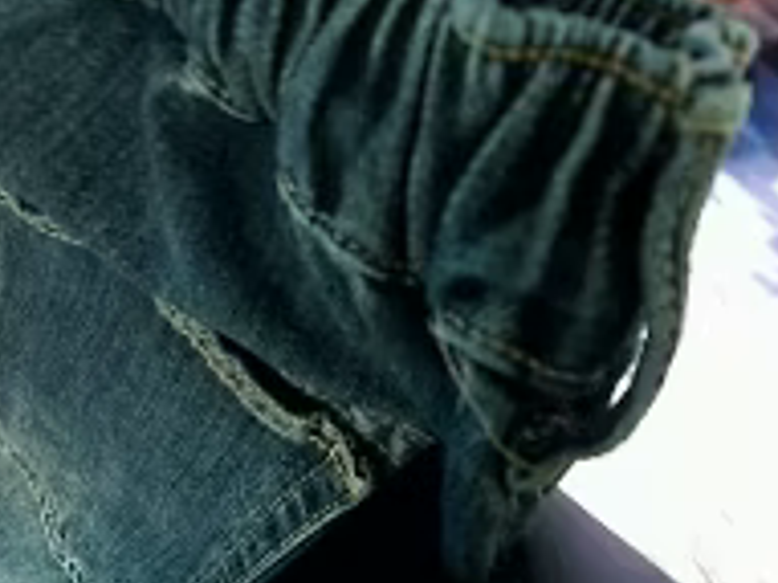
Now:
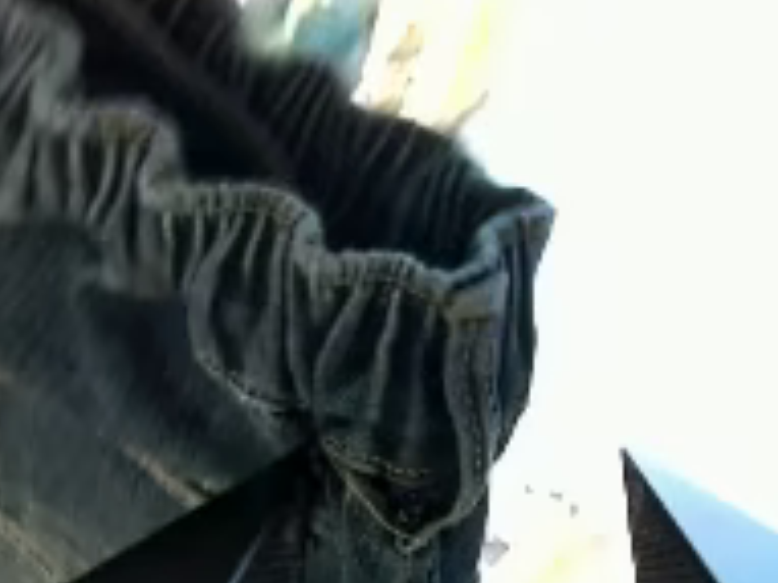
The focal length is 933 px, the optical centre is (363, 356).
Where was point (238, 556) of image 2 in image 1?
on the gripper
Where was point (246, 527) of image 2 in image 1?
on the gripper
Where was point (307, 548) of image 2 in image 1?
on the gripper
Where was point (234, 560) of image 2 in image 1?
on the gripper
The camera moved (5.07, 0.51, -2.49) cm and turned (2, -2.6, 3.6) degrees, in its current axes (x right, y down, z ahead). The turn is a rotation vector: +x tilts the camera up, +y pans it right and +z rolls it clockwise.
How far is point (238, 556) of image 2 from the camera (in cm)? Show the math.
In image 1: it moves with the camera, so can't triangulate
Depth by eye ≈ 12.1 cm
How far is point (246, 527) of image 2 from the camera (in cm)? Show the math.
In image 1: it moves with the camera, so can't triangulate
Depth by eye ≈ 12.9 cm
